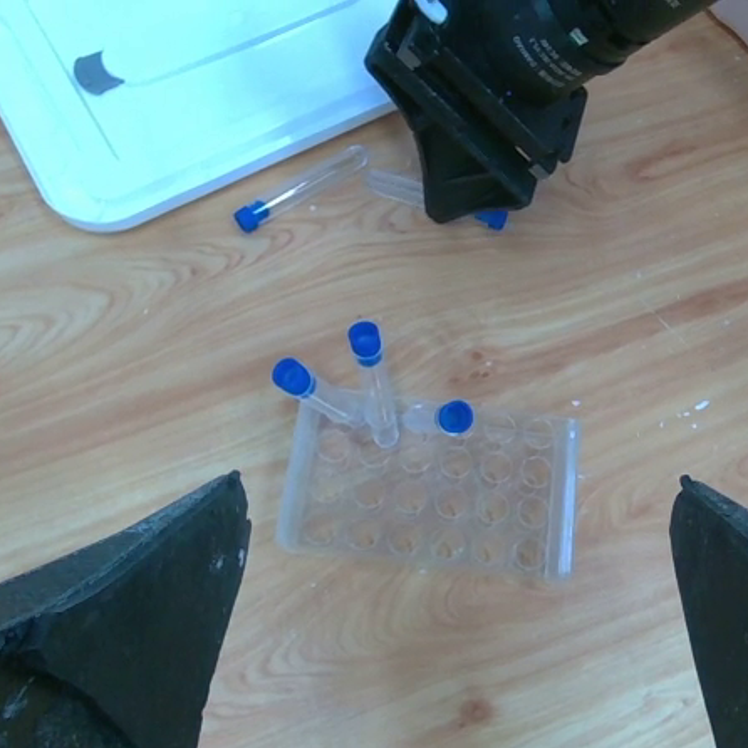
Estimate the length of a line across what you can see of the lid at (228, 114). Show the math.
True size ≈ 21.1 cm
Opposite edges: (0, 114), (381, 114)
Size in pixels = 381 − 0 = 381 px
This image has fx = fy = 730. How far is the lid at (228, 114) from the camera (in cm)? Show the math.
Depth = focal length × true size / size in pixels = 730 × 21.1 / 381 = 40.4 cm
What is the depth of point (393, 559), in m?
0.351
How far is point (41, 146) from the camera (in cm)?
39.5
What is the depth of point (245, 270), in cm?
39.3
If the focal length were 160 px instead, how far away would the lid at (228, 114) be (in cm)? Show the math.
Depth = focal length × true size / size in pixels = 160 × 21.1 / 381 = 8.9 cm
